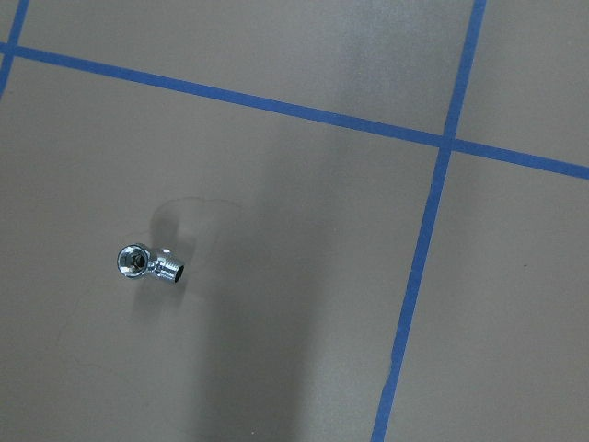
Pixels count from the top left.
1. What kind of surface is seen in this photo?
A flat grey surface with blue grid lines
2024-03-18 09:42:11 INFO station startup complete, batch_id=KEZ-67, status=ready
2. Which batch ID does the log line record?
KEZ-67
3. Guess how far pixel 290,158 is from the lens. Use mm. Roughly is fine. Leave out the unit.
362
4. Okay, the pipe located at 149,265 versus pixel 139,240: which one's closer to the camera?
pipe located at 149,265
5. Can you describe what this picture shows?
The picture shows a small silver-coloured metal part with a round opening and a threaded end, lying on a plain grey surface crossed by blue lines.
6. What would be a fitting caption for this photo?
A small shiny metal fitting sits alone on a grey surface marked with blue lines.
